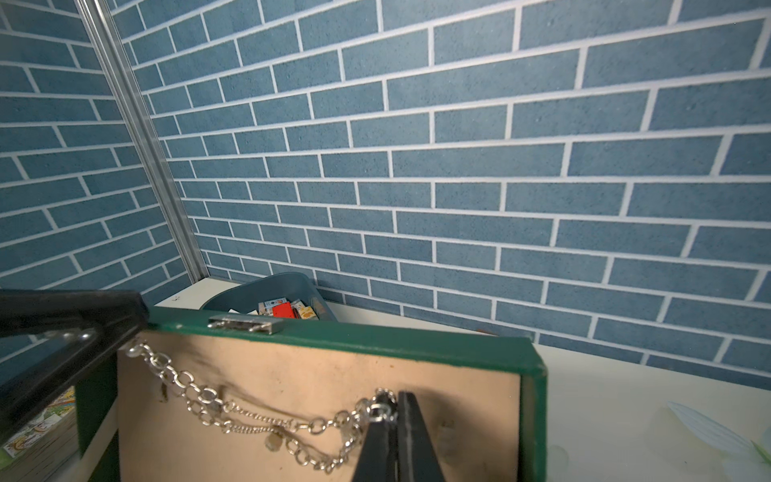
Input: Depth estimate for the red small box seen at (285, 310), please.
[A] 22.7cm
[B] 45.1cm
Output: [B]
